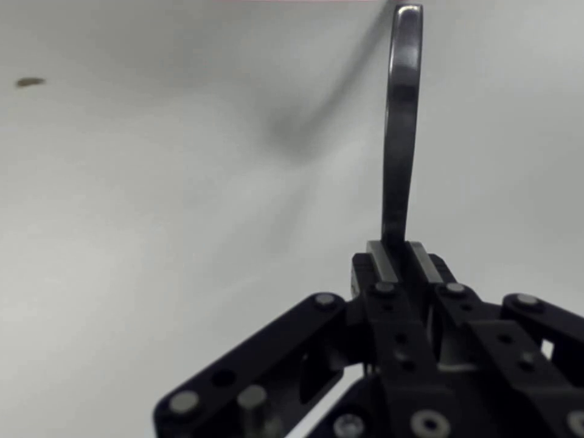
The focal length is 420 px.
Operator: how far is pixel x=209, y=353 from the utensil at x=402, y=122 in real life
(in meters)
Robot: about 0.179 meters
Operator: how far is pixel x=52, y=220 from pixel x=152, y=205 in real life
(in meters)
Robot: about 0.035 meters
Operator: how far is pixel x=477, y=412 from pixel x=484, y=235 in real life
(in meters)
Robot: about 0.201 meters
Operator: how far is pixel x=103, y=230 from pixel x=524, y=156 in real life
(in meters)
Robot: about 0.211 meters
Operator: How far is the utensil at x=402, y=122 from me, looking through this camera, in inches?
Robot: about 5.8 inches
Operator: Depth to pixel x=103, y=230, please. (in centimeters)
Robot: about 16.9 centimeters
